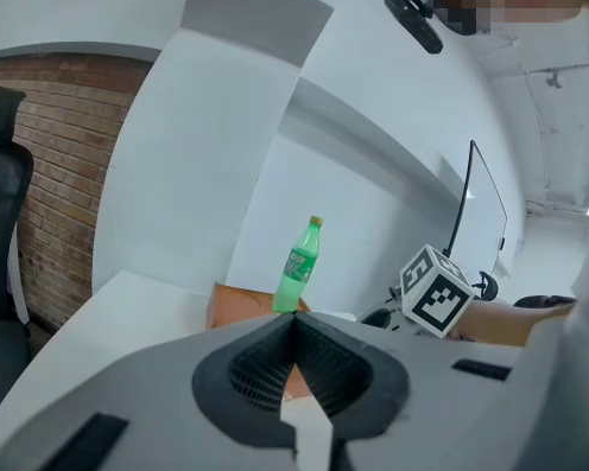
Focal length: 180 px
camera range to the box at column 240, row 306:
37 centimetres.
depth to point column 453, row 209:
104 centimetres.
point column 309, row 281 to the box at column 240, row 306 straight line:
48 centimetres.
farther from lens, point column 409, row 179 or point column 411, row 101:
Point column 409, row 179.
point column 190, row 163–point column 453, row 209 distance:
154 centimetres.
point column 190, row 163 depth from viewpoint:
39 centimetres.
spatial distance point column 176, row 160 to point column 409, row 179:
106 centimetres.
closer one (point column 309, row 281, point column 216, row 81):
Point column 216, row 81.
